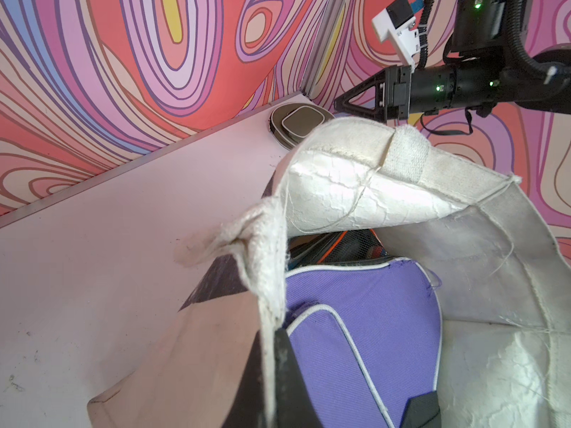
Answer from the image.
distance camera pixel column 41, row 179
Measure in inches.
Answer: Close to 14.3 inches.
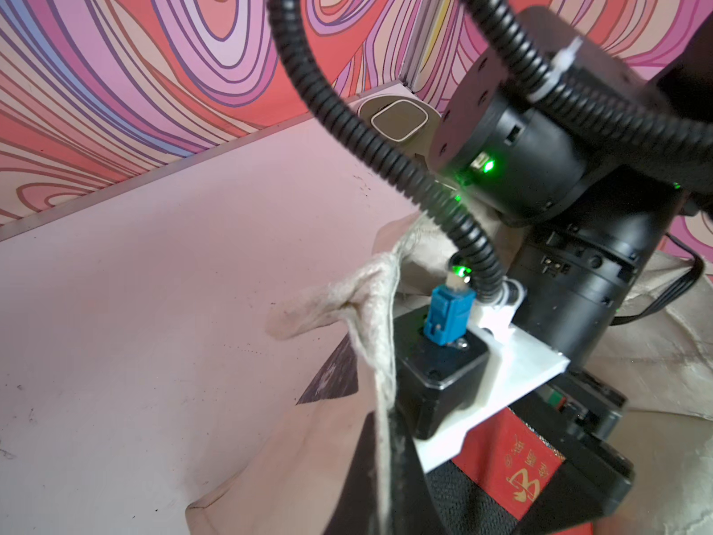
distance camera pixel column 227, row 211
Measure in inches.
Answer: Close to 17.9 inches.
